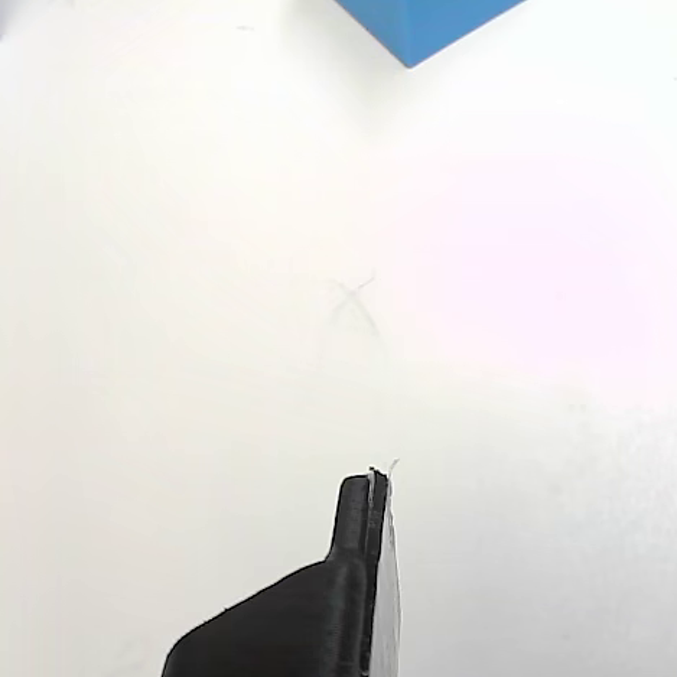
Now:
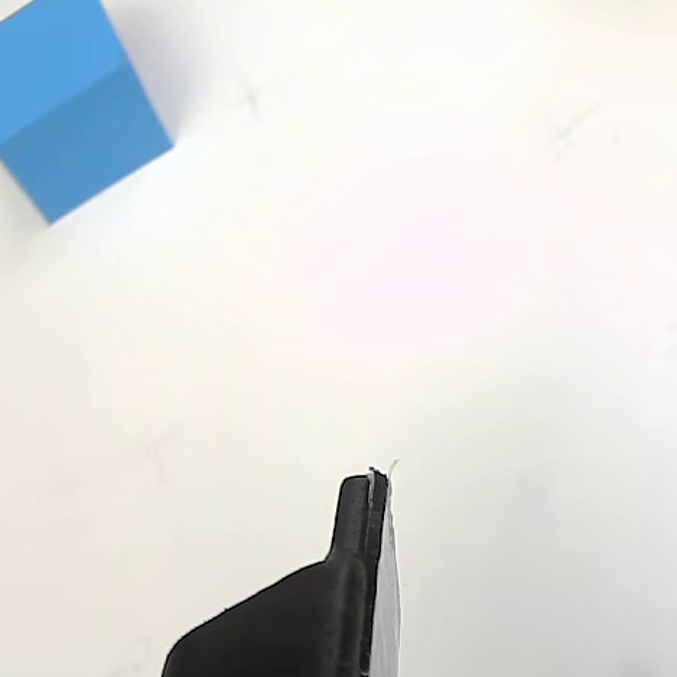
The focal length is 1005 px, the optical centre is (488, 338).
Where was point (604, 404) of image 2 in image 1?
[411, 182]
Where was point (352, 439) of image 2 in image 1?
[160, 253]
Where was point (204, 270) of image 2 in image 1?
[23, 133]
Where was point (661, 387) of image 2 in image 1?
[471, 159]
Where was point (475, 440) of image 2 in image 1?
[281, 234]
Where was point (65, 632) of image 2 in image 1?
out of view
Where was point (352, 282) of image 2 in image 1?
[158, 114]
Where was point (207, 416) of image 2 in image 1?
[23, 259]
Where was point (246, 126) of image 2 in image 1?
[62, 9]
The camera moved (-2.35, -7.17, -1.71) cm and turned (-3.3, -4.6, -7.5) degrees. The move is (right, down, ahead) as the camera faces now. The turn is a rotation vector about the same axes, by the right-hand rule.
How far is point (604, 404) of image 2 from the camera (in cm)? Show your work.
In image 1: (411, 182)
Lens distortion: small
Corrected for the turn = (411, 182) rotated by (3.3, 4.6, 7.5) degrees = (516, 119)
Disparity in y = 119 − 404 = -285 px
Pixels from centre = 119 − 338 = -219 px
Depth = (focal length × move down − pixels from centre × move ahead) / disparity = (1005 × (-7.17) − (-219) × (-1.71)) / (-285) = (-7205.85 − 374.49) / (-285) = -7580.34 / (-285) = 26.6 cm
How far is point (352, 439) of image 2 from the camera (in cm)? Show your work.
In image 1: (160, 253)
Lens distortion: too large to triangulate
Depth ≈ 26.1 cm
